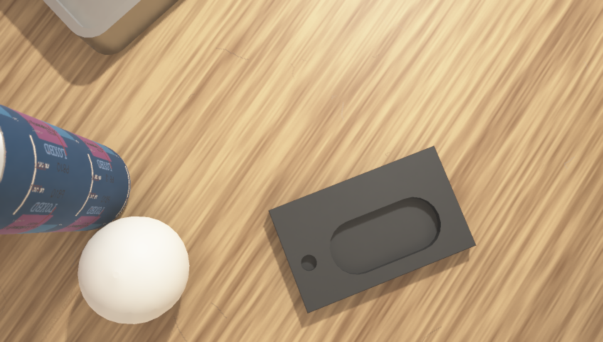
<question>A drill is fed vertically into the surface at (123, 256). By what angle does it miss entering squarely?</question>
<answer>approximately 22 deg</answer>
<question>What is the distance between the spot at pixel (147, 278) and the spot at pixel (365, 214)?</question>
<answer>approximately 5.1 inches</answer>
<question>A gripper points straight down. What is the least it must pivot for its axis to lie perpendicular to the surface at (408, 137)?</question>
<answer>approximately 0 deg</answer>
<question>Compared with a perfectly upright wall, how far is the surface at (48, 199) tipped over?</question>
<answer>approximately 0 deg</answer>
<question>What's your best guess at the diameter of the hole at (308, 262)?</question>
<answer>approximately 0.4 inches</answer>
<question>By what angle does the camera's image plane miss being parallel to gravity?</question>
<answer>approximately 84 deg</answer>
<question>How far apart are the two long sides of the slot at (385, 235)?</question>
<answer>approximately 1.2 inches</answer>
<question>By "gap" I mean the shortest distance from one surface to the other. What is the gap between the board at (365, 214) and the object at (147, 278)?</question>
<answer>approximately 2.0 inches</answer>
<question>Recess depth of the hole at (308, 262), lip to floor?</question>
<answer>approximately 0.2 inches</answer>
